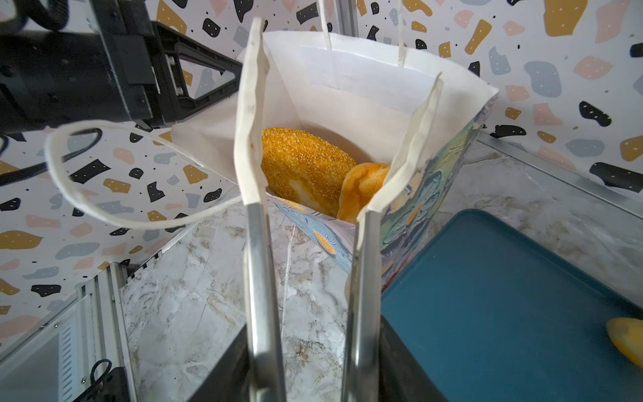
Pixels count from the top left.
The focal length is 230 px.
**Question:** Depth-wise, the dark blue tray near (504, 295) or the bag near (347, 87): which comes first?
**Answer:** the bag

**Question:** Find the distance between the seeded loaf near (302, 166) and the camera. Answer in centimetres. Round it.
**Answer:** 24 centimetres

**Question:** Which has the lower depth value, point (573, 322) or point (163, 214)?
**Answer:** point (573, 322)

